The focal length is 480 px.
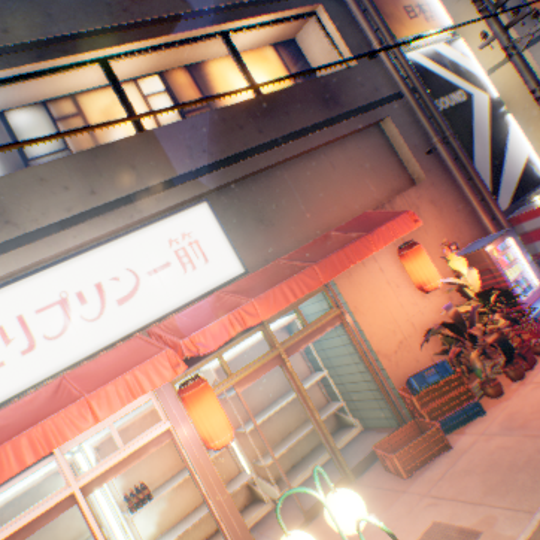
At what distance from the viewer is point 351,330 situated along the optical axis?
29.9 feet

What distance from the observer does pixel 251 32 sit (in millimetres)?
10435

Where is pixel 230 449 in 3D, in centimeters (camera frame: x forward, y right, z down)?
(896, -80, 337)

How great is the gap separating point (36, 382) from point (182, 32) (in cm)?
685

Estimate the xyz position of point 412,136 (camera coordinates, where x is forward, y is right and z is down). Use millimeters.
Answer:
(11442, 3076, -3008)

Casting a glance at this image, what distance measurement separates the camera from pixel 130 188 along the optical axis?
740 centimetres

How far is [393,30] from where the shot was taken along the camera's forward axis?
12.0m

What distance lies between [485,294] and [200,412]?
5613 millimetres

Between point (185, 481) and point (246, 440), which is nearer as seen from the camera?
point (185, 481)

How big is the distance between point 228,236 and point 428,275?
3.70 m

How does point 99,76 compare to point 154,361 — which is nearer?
point 154,361

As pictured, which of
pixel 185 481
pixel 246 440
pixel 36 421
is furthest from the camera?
pixel 246 440

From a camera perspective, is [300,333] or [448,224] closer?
[300,333]

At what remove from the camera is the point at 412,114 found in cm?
1169

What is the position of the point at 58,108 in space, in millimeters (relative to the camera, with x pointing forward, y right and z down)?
(8211, -3891, -2975)

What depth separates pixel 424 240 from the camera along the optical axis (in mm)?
10592

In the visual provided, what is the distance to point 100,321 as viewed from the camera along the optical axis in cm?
678

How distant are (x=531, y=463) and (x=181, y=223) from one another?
5.87m

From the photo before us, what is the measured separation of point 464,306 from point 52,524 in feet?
26.3

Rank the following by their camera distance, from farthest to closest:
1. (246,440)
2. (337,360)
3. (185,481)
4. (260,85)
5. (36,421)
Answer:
(337,360) > (246,440) > (185,481) > (36,421) > (260,85)

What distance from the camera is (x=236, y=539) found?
22.5 feet

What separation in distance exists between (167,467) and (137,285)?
11.3ft

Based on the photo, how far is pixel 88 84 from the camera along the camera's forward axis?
8.53 m
